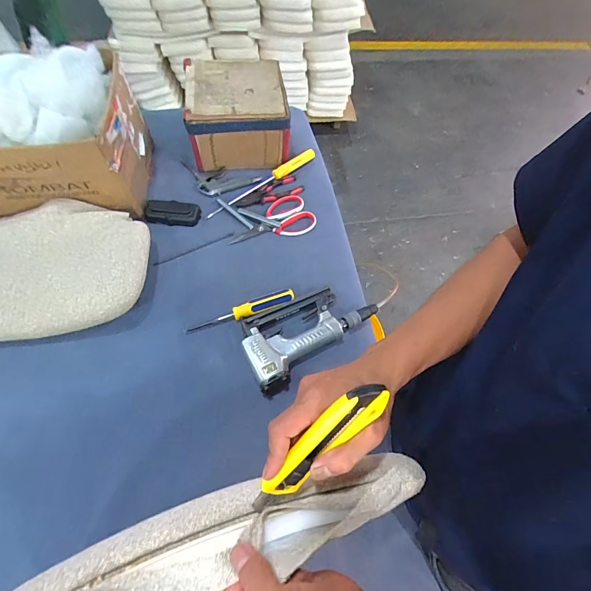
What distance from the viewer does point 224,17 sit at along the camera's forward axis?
4.424ft

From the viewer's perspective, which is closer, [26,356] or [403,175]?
[26,356]

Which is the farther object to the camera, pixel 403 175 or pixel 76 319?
pixel 403 175

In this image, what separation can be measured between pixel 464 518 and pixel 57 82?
0.84 metres

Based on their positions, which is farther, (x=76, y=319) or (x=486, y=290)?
(x=76, y=319)

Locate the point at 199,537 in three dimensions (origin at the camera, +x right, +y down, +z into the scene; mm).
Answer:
(-86, 216, 301)

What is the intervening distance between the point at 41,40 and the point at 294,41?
1.38 metres

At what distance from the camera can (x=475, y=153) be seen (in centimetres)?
186.8

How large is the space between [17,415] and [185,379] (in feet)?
0.89

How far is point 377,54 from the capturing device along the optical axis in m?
2.06

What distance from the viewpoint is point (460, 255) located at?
1638mm

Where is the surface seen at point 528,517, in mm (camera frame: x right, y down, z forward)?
(168, 161, 244)

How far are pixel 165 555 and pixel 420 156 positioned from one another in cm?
215.2

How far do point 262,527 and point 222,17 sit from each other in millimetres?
1708

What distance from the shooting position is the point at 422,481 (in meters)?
0.34

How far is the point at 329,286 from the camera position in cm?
66.5

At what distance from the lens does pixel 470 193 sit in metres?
1.78

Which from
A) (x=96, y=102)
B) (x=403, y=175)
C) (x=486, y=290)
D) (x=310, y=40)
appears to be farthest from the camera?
(x=403, y=175)

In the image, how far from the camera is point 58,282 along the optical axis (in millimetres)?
558

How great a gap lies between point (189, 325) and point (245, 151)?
40.8 centimetres

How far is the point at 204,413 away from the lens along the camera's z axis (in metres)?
0.54

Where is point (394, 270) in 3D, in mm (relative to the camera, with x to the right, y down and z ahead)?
(459, -116, 1570)

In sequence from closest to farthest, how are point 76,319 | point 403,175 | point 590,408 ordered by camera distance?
1. point 590,408
2. point 76,319
3. point 403,175
